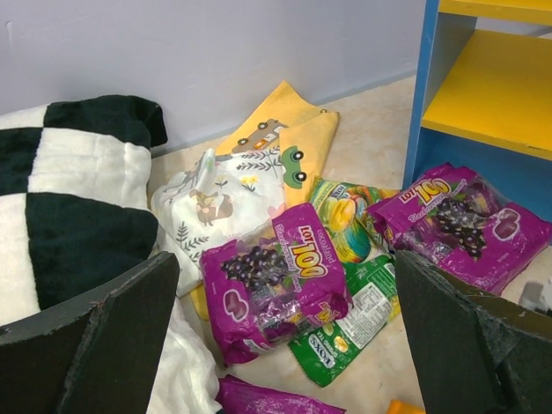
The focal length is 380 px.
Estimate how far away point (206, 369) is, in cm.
33.9
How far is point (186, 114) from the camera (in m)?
0.682
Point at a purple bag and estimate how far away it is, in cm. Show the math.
Pixel: (276, 288)
Opposite edges: (209, 312), (335, 253)
Size in pixels = sqrt((335 - 209)^2 + (312 - 253)^2) = 139 px
Real size ≈ 15.3 cm
Distance from the camera = focal length * real size / size in pixels = 380 * 15.3 / 139 = 41.8 cm
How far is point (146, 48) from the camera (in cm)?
58.0
